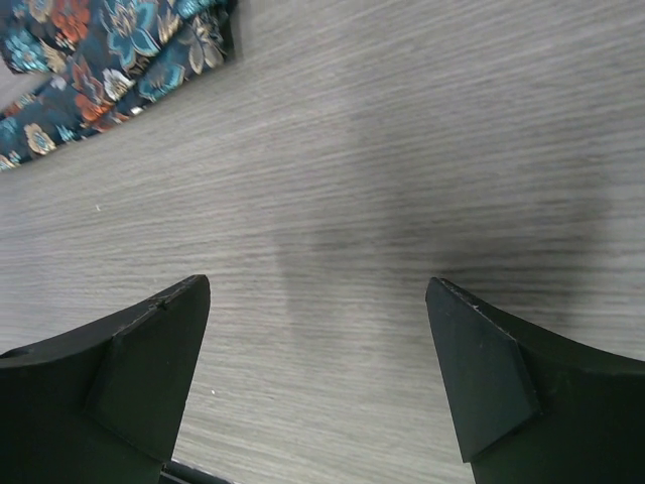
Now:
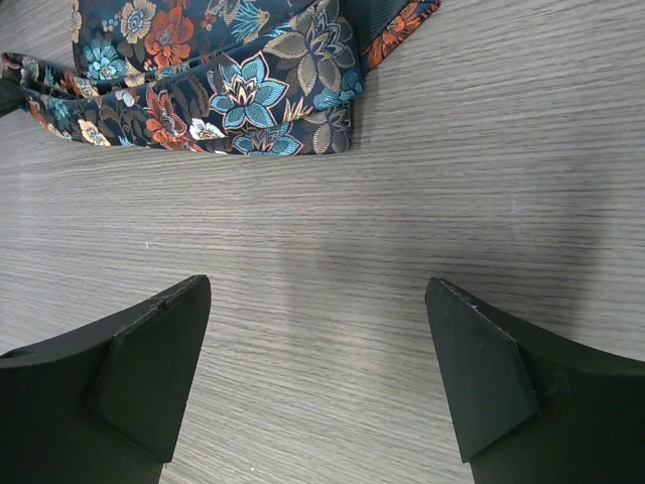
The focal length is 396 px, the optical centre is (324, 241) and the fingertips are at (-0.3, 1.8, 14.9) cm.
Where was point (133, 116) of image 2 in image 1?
[66, 99]
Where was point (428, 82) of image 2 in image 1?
out of view
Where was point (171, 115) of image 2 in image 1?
[90, 80]
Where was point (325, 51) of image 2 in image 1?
out of view
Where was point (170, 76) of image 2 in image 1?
[82, 43]
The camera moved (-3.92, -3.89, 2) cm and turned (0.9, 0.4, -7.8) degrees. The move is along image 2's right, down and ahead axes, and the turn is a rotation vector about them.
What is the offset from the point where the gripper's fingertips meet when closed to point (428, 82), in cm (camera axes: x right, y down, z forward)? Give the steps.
Same point in image 1: out of view, so can't triangulate
Depth by eye: about 14.9 cm
Right of the camera = (x - centre x) * depth / focal length = (428 - 324) * 14.9 / 396 = 3.9 cm
Down from the camera = (y - centre y) * depth / focal length = (82 - 241) * 14.9 / 396 = -6.0 cm
From the fingertips = (right, down, depth) - fingertips = (3.9, -6.0, 14.9) - (-0.3, 1.8, 14.9) = (4.2, -7.8, 0.0) cm
Would the fingertips close on that exact spot? no
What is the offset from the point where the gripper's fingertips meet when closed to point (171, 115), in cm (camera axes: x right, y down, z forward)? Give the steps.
Same point in image 1: (90, 80)
Lens distortion: small
Without the rotation = (90, 80) rotated by (-0.9, -0.4, 7.8) degrees = (111, 56)
Disparity in x = 111 - 171 = -60 px
Pixels from centre = 111 - 324 = -213 px
Depth = (focal length * move right - pixels from centre * move ahead) / disparity = (396 * (-3.92) - (-213) * 2) / (-60) = (-1552.32 - (-426)) / (-60) = -1126.32 / (-60) = 18.8 cm
Right of the camera = (x - centre x) * depth / focal length = (171 - 324) * 18.8 / 396 = -7.3 cm
Down from the camera = (y - centre y) * depth / focal length = (115 - 241) * 18.8 / 396 = -6.0 cm
From the fingertips = (right, down, depth) - fingertips = (-7.3, -6.0, 18.8) - (-0.3, 1.8, 14.9) = (-7.0, -7.8, 3.9) cm
Would the fingertips close on that exact spot? no
